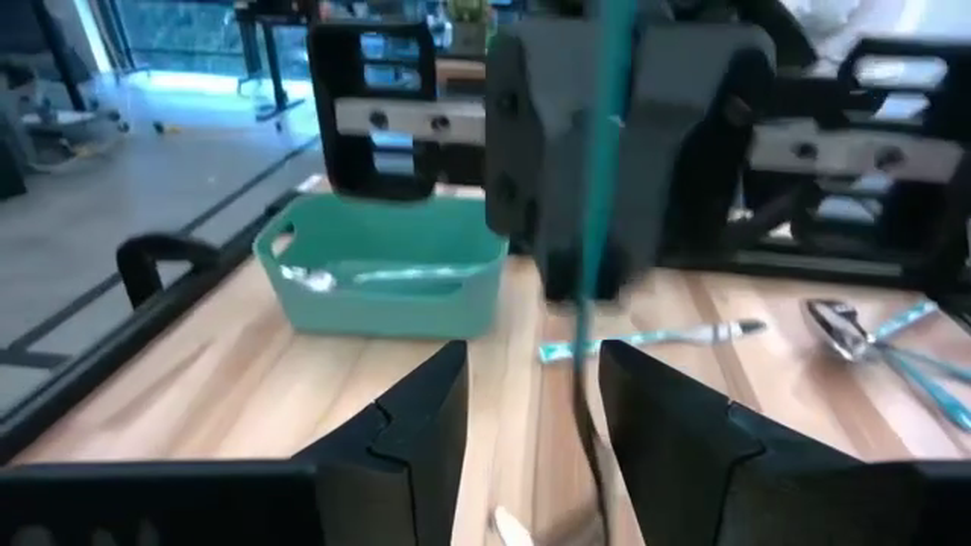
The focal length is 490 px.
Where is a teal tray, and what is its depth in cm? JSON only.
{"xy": [355, 235], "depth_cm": 49.1}
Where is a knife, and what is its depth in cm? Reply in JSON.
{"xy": [706, 334], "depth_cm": 43.5}
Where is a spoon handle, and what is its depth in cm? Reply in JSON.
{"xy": [921, 379], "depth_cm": 39.2}
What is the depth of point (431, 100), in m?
0.152
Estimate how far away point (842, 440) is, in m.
0.338
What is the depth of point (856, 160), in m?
0.129
